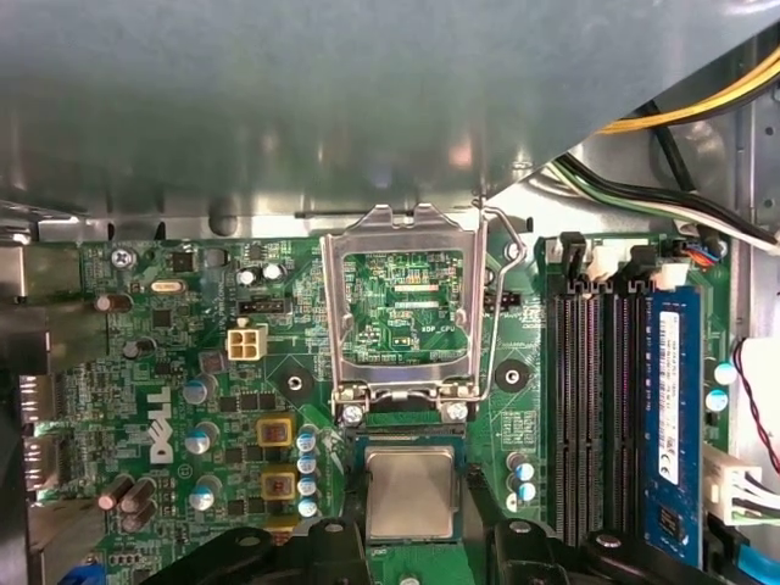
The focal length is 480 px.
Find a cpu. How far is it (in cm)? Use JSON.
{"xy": [413, 490], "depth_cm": 16.1}
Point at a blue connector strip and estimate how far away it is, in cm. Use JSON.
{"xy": [668, 414], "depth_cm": 15.1}
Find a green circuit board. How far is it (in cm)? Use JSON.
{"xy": [182, 402], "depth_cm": 16.4}
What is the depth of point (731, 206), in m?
0.179
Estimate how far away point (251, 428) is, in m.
0.166
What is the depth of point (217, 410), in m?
0.165
